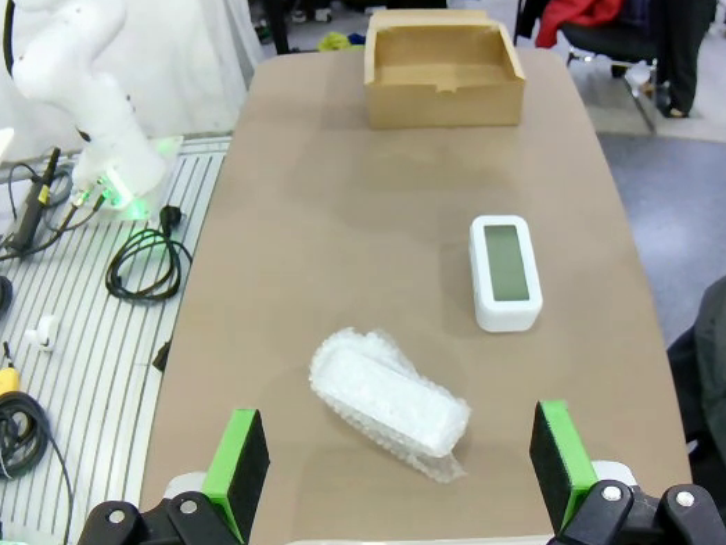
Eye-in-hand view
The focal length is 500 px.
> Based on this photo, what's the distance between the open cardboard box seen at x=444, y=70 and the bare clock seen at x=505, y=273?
0.49 m.
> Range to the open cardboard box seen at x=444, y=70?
0.86 m.
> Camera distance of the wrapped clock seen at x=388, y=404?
0.44 m.
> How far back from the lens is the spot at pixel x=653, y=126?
2.08 m.
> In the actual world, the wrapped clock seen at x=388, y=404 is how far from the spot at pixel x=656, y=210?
1.80 m.
